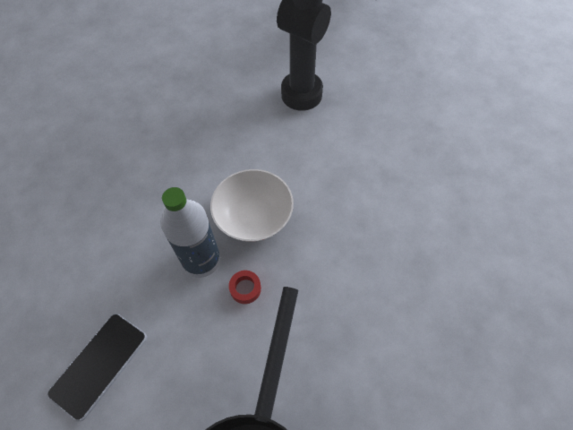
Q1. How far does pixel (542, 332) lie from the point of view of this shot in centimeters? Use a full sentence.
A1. Pixel (542, 332) sits 70.2 centimeters from the camera.

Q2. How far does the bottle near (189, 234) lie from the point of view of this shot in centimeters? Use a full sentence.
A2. The bottle near (189, 234) sits 62.3 centimeters from the camera.

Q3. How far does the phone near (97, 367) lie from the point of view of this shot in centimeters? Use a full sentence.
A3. The phone near (97, 367) sits 67.5 centimeters from the camera.

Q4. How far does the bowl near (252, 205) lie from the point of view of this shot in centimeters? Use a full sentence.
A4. The bowl near (252, 205) sits 81.5 centimeters from the camera.

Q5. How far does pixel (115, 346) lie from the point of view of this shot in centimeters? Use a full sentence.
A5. Pixel (115, 346) sits 69.0 centimeters from the camera.

